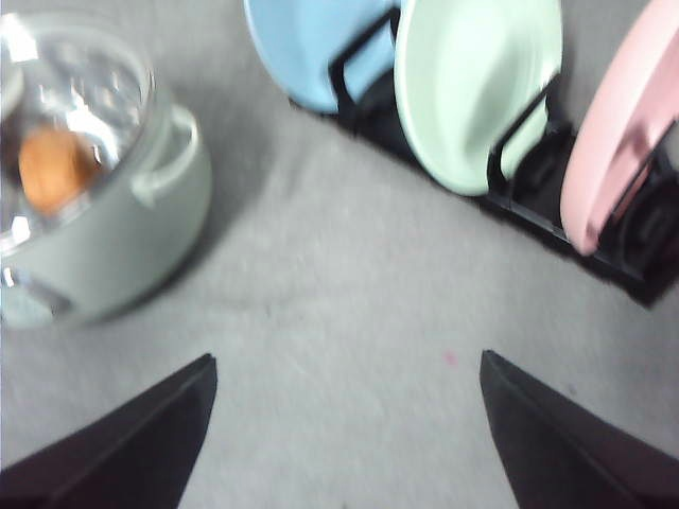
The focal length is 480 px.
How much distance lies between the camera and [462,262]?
42.5 centimetres

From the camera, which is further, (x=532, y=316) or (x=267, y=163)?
(x=267, y=163)

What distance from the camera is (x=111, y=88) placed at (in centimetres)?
45.3

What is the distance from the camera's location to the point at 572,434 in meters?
0.084

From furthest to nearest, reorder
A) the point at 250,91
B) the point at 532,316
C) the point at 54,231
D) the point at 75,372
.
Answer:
the point at 250,91, the point at 75,372, the point at 532,316, the point at 54,231

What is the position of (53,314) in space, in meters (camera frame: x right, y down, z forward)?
(-0.231, 0.048, 0.378)

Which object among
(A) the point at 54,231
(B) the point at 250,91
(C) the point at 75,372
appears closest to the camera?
(A) the point at 54,231

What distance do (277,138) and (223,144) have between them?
61mm

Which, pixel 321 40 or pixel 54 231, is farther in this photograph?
pixel 321 40

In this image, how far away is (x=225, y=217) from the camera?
1.575 feet

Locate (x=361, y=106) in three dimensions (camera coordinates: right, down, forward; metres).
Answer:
(0.013, -0.152, 0.498)

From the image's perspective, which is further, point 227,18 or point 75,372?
point 227,18

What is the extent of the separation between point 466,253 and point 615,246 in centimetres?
11.7

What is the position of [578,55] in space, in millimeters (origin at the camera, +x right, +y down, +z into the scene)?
(248, -213, 520)

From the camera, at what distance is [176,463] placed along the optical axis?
10.0 centimetres

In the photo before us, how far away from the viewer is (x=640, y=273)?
0.380m

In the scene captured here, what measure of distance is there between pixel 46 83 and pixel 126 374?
0.286 meters

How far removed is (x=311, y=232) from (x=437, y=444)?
217 mm

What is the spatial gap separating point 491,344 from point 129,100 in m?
0.389

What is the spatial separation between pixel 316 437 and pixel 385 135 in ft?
0.944

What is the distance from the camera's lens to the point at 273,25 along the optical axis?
0.435m

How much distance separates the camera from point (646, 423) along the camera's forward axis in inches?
13.65

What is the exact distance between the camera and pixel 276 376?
394 mm
